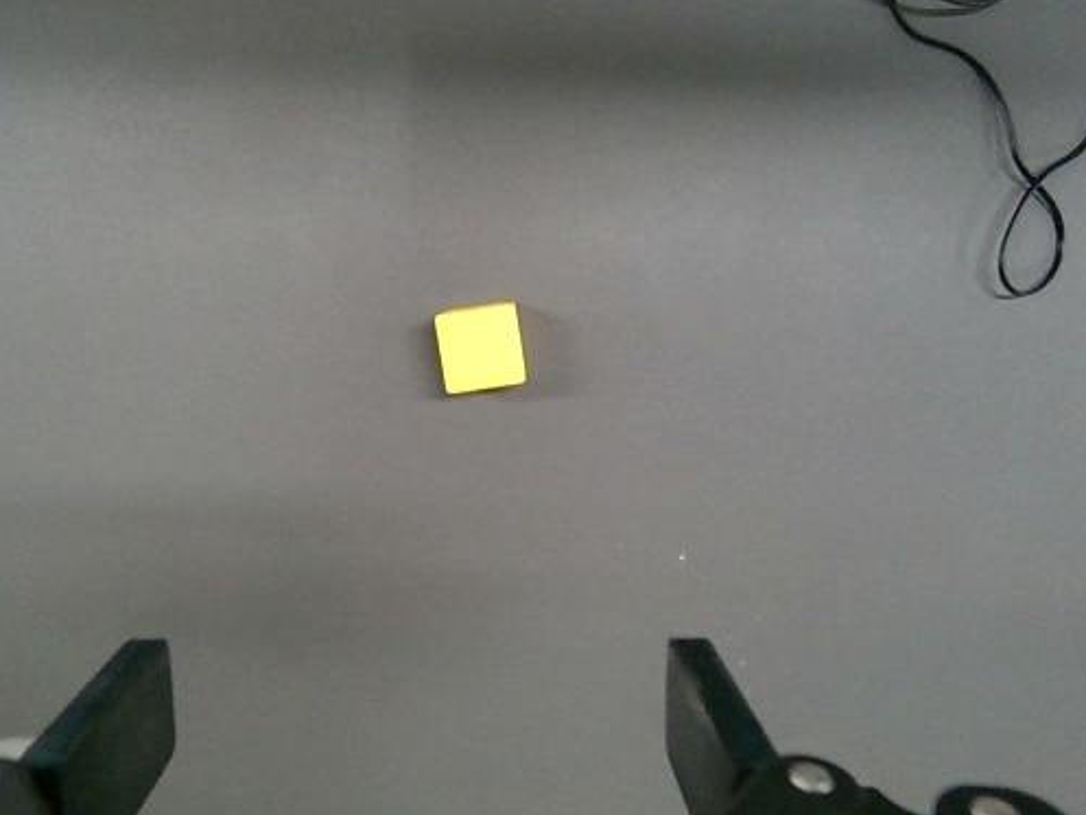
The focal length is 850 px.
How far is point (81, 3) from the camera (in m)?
0.567
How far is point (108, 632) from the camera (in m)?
0.614
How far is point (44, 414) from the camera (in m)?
0.599
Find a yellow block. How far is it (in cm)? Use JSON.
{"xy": [479, 335], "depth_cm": 52.0}
